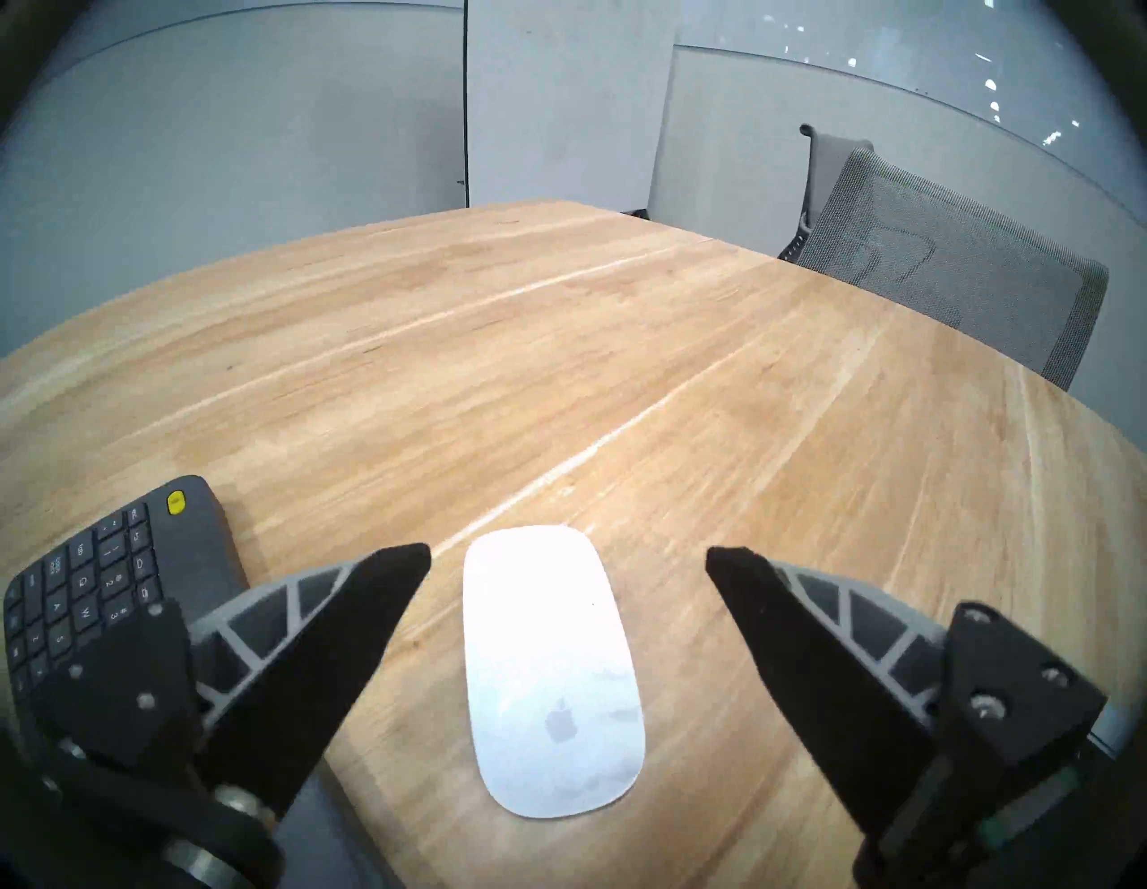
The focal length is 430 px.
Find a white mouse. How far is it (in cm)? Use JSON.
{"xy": [551, 683], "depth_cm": 14.0}
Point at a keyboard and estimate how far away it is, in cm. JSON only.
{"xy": [161, 547], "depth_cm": 15.6}
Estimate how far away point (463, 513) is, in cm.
21.3
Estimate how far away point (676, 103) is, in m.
2.25
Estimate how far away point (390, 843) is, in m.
0.11
